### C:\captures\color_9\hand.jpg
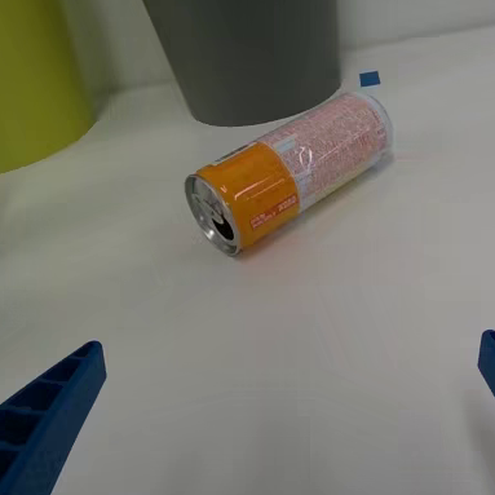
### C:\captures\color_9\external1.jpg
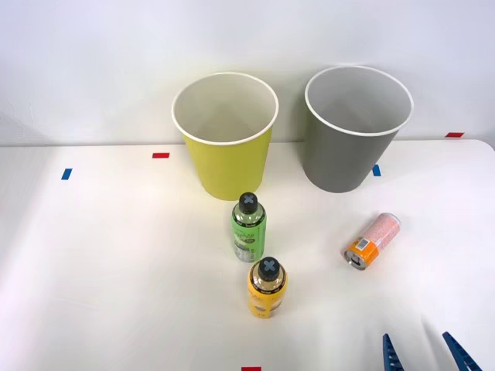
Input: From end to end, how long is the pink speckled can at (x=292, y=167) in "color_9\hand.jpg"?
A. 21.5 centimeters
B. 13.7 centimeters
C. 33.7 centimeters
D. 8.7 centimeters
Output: B
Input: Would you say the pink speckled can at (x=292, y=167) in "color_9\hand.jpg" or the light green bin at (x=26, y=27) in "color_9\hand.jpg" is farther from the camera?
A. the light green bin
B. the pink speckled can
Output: A
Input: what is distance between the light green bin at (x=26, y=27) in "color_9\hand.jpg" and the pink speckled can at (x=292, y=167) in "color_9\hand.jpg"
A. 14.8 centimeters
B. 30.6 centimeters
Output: B
